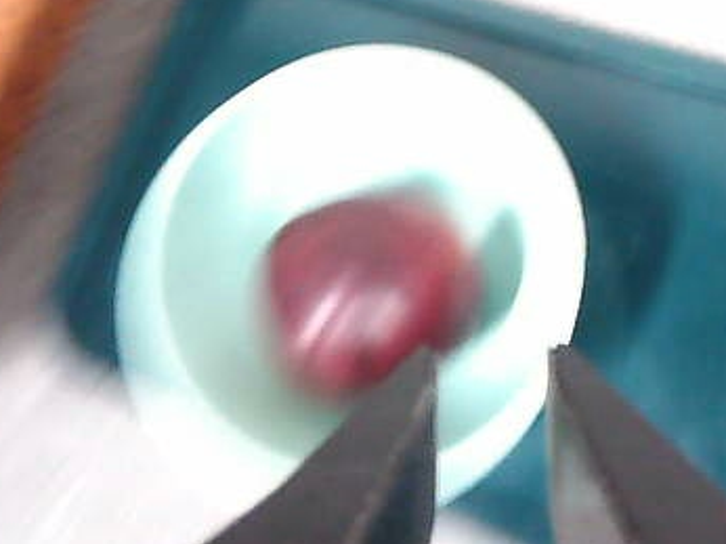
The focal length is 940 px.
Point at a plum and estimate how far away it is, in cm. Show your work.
Location: (372, 278)
Endpoints: (275, 326), (462, 246)
Apparent size = √((462 - 275)² + (326 - 246)²) = 203 px
True size ≈ 5.3 cm
Depth = focal length × true size / apparent size = 940 × 5.3 / 203 = 24.5 cm
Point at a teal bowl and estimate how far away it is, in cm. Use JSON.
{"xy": [353, 120], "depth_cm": 27.9}
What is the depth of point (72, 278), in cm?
31.9
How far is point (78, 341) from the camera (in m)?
0.314
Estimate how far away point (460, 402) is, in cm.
26.1
